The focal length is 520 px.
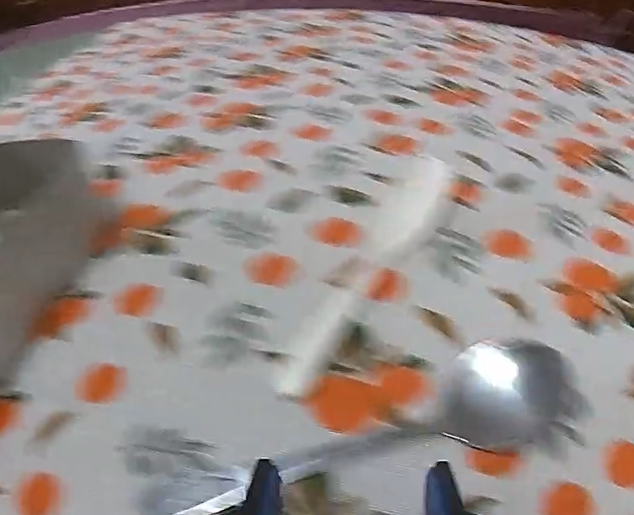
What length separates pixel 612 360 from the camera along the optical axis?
19.5 cm

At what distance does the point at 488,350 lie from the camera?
0.20 m

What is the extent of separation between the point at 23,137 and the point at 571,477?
19.23 inches

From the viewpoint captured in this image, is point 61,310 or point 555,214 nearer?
point 61,310

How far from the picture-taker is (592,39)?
0.86 metres

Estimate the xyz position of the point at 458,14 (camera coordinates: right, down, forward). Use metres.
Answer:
(0.269, -0.499, 0.936)

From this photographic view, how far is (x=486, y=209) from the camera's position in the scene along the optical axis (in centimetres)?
27.6

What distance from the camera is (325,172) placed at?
31.0 cm

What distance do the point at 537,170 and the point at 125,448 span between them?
0.912ft

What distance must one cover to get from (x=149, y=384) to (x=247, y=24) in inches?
19.88

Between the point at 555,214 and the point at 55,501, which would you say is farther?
the point at 555,214

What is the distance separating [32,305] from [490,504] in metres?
0.22

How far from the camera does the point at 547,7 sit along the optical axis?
1002 mm

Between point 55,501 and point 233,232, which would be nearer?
point 55,501

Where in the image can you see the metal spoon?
(491,393)

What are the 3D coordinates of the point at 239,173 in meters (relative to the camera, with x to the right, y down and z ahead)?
(-0.048, -0.053, 0.318)

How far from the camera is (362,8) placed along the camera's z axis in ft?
3.22

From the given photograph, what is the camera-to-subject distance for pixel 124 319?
235 mm
